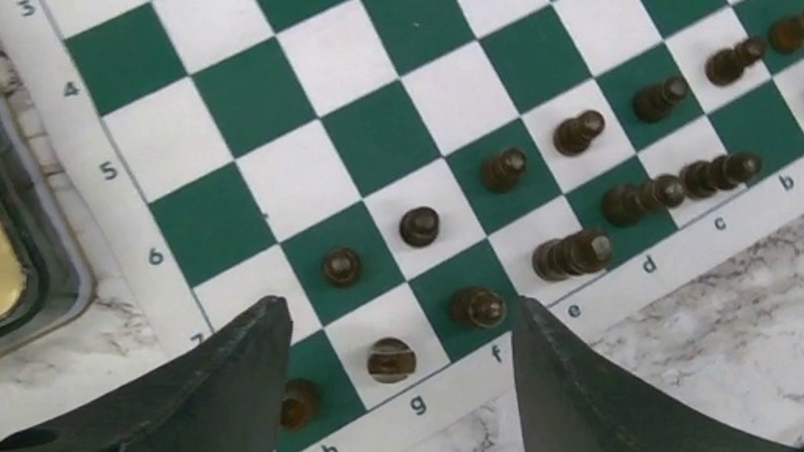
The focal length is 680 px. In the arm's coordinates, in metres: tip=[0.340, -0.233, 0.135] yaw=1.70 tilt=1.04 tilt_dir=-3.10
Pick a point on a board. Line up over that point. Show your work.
Board: at (312, 19)
Spot straight below the gripper: (370, 322)
Offset right in the image ≈ -0.025 m
Offset up in the image ≈ 0.122 m
Image right, in the arm's axes = (cos(yaw), sin(yaw)) = (cos(1.70), sin(1.70)) = (-0.129, 0.992)
Image up, in the arm's axes = (-sin(yaw), cos(yaw)) = (-0.992, -0.129)
Move = offset right × image right + offset up × image up = -0.025 × (-0.129, 0.992) + 0.122 × (-0.992, -0.129) = (-0.118, -0.041) m
Goal = tip + move = (0.340, -0.233) + (-0.118, -0.041) = (0.222, -0.274) m
Distance to move = √((-0.118)² + (-0.041)²) = 0.125 m
Lined up to begin with (within 0.02 m)? 0.125 ≥ 0.02, so no
